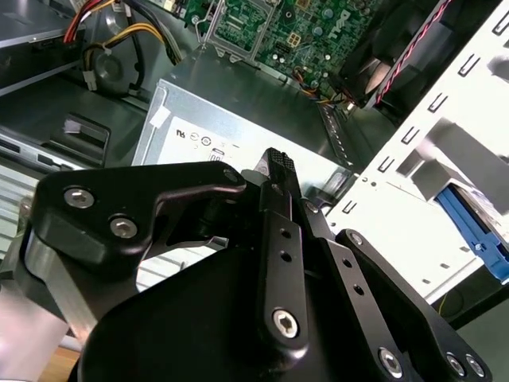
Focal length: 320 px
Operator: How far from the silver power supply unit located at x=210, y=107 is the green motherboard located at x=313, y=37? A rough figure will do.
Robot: 16 cm
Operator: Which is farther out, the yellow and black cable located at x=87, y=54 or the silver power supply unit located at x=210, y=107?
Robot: the yellow and black cable
